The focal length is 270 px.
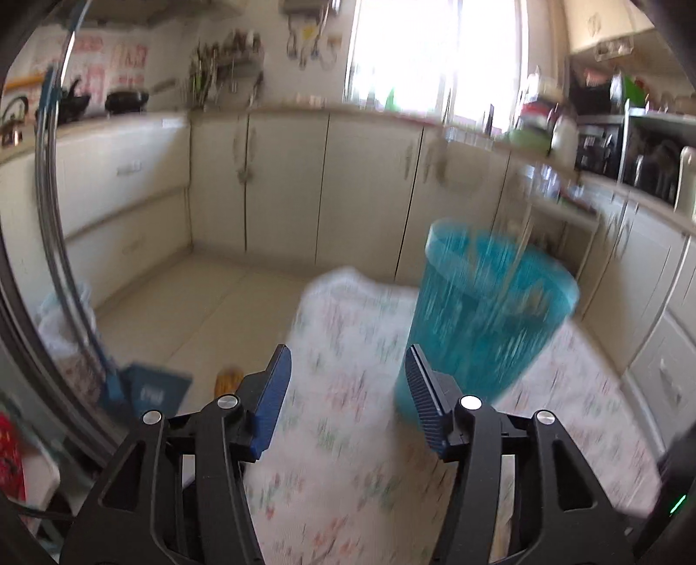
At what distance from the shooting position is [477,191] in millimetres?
924

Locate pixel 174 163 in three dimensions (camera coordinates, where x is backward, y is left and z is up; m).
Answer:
(-0.964, 0.797, 0.552)

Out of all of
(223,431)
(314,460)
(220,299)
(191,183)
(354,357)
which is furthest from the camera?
(191,183)

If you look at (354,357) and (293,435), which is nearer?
(293,435)

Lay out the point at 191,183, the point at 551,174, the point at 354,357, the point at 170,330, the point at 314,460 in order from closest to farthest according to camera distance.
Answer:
1. the point at 314,460
2. the point at 354,357
3. the point at 551,174
4. the point at 170,330
5. the point at 191,183

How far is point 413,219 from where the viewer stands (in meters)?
1.04

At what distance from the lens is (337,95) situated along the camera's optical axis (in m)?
1.28

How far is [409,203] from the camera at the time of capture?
1.01 metres

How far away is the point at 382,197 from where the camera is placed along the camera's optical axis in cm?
102.4

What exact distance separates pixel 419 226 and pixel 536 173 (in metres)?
0.53

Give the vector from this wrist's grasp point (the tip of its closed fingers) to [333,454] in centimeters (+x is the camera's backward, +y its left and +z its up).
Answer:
(-5.1, 1.0, -10.2)

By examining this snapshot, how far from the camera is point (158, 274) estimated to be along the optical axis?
43.29 inches

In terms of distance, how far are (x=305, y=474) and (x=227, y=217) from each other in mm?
1255

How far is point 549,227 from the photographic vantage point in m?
0.87

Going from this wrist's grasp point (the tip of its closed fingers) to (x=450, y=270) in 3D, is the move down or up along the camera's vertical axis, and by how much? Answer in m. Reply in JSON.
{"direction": "up", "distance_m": 0.042}

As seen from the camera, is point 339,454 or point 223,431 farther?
point 339,454

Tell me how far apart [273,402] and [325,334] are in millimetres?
219

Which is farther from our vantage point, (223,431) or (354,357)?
(354,357)

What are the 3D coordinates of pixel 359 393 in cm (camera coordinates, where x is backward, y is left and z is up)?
(-24.1, -1.3, -10.6)

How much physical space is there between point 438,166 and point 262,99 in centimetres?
120.5

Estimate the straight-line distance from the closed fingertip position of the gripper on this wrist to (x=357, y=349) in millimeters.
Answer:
166

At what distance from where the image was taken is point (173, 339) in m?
0.79

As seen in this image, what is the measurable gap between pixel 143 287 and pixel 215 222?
49.1cm

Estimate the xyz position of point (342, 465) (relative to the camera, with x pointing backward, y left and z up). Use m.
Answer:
(-0.174, 0.003, -0.143)

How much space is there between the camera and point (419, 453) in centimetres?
18.8

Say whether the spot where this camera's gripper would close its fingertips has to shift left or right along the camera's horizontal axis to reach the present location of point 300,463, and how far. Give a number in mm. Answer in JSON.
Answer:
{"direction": "left", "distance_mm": 35}

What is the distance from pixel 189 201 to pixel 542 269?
146.1 cm
